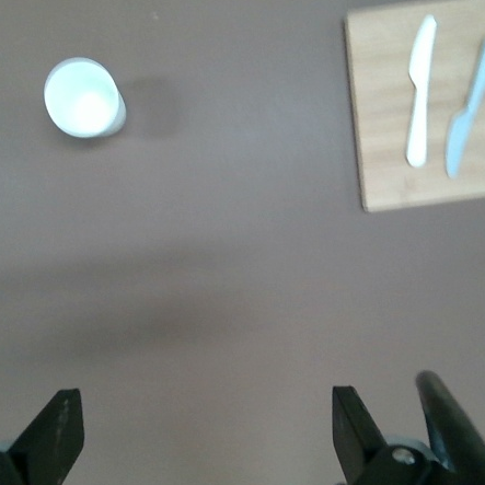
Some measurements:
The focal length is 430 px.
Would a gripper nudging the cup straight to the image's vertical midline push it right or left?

Right

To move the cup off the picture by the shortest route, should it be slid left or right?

Left

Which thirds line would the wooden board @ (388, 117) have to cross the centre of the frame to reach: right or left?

Left

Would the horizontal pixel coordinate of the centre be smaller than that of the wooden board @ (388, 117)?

Yes

